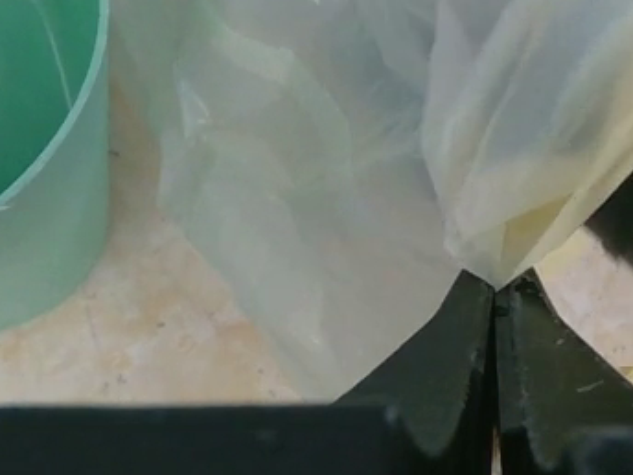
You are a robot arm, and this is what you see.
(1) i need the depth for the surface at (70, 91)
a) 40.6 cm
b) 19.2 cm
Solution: a)
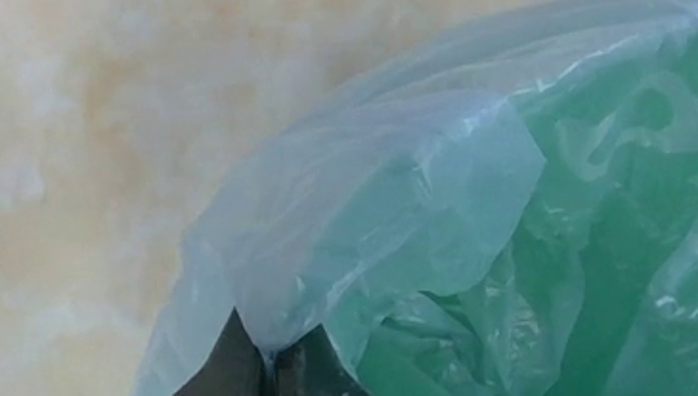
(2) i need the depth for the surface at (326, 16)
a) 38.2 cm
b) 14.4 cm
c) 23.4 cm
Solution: a)
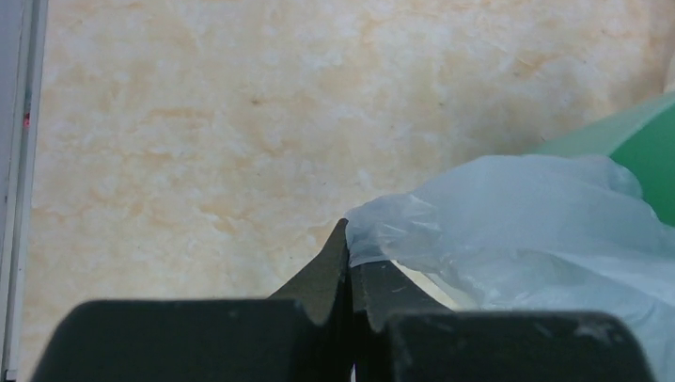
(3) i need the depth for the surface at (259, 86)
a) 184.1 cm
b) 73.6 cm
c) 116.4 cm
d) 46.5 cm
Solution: d)
